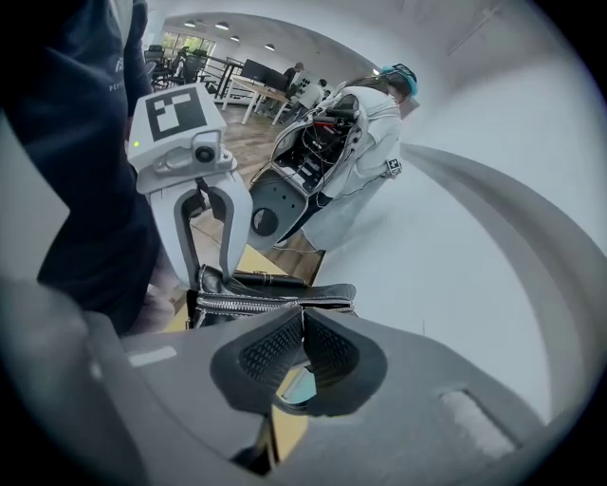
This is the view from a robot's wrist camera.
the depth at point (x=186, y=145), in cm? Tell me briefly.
Close to 9.5 centimetres.
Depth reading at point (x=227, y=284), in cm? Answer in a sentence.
The depth is 11.8 centimetres.
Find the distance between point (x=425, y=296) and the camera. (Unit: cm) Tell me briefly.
40.1 centimetres.
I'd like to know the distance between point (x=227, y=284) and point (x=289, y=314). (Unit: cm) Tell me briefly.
Around 6.8 centimetres.
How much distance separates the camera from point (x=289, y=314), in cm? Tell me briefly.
Somewhere near 8.9 centimetres.
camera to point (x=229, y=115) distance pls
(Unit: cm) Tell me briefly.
Somewhere near 198.6 centimetres.
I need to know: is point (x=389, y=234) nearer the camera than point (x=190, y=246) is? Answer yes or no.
No
